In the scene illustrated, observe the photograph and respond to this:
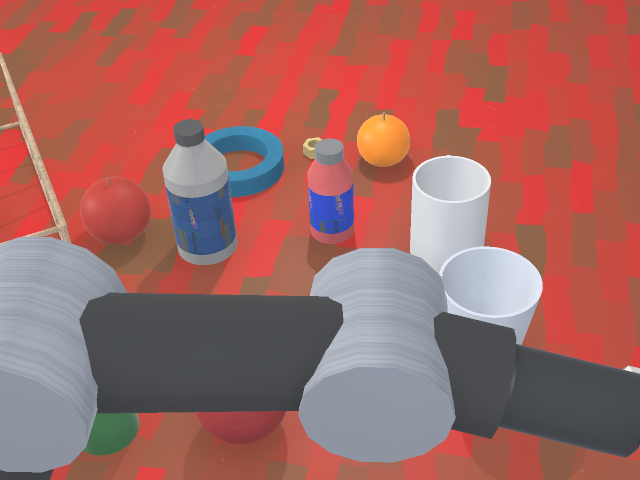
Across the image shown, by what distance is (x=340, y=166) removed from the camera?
0.920 meters

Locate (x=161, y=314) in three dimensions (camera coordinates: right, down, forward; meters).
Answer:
(-0.080, 0.037, 0.442)

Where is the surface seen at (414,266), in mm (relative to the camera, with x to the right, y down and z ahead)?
(53, 15, 493)

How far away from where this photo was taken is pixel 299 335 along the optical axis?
45.2 centimetres

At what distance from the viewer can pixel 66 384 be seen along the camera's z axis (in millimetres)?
404

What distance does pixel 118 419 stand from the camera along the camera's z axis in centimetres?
75.6

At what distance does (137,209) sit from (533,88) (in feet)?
1.881

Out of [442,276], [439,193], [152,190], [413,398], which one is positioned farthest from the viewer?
[152,190]

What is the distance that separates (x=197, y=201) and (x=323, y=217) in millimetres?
140

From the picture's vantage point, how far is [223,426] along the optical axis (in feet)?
2.415

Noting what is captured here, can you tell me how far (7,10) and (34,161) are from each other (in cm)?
46.0

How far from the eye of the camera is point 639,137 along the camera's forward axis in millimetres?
1102

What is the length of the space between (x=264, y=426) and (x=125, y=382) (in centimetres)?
32.8

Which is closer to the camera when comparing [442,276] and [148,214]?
[442,276]

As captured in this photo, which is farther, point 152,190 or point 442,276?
point 152,190

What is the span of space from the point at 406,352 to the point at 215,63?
919 mm

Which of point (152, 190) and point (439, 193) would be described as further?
point (152, 190)

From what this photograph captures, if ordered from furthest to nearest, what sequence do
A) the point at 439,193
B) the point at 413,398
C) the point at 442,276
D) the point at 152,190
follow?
the point at 152,190, the point at 439,193, the point at 442,276, the point at 413,398

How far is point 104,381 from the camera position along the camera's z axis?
428 mm

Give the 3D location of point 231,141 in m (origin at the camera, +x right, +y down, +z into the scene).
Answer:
(-0.111, -0.124, 1.105)

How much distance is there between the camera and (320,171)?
3.020 ft

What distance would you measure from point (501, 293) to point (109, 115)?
619 millimetres

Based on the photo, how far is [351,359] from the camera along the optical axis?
0.438 meters
